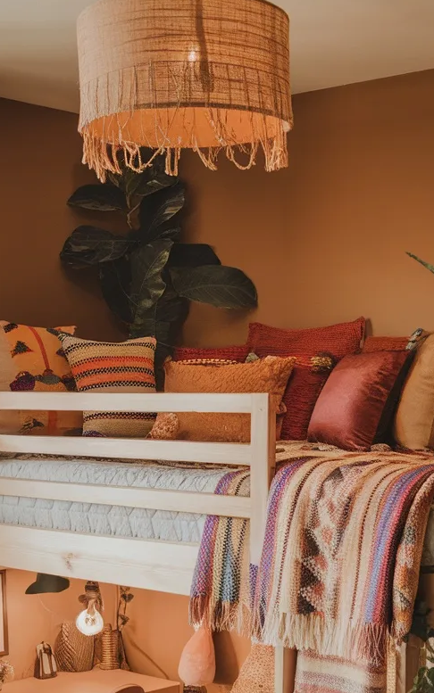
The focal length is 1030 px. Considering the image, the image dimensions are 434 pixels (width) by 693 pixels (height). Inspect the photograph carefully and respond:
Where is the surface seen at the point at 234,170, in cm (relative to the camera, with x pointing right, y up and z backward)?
(8, 76, -455)

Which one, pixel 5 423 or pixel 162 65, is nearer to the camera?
pixel 162 65

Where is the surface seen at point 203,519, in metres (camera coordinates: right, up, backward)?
(-0.04, -0.44, -2.59)

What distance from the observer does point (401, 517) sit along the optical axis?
6.88 feet

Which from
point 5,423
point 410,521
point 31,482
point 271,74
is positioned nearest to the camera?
point 410,521

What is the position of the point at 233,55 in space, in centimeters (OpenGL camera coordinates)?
(4, 66, -241)

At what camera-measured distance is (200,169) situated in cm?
463

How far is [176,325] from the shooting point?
15.3 feet

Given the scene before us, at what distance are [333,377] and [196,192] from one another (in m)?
1.44

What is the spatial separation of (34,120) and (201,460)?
2443 millimetres

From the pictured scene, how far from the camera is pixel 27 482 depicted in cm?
313

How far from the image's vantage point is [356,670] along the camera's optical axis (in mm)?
2191

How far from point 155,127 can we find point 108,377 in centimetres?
122

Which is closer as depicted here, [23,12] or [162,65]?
[162,65]

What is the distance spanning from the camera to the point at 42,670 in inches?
167

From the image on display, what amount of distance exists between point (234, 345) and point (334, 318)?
1.70 feet

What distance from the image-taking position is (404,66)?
3874 millimetres

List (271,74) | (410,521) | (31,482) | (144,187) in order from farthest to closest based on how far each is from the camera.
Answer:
(144,187)
(31,482)
(271,74)
(410,521)

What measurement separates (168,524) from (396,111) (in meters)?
2.04

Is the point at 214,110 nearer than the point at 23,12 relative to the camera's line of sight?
Yes

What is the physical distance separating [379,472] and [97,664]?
2695 mm

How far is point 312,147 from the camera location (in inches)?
168

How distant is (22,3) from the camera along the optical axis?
3.21m
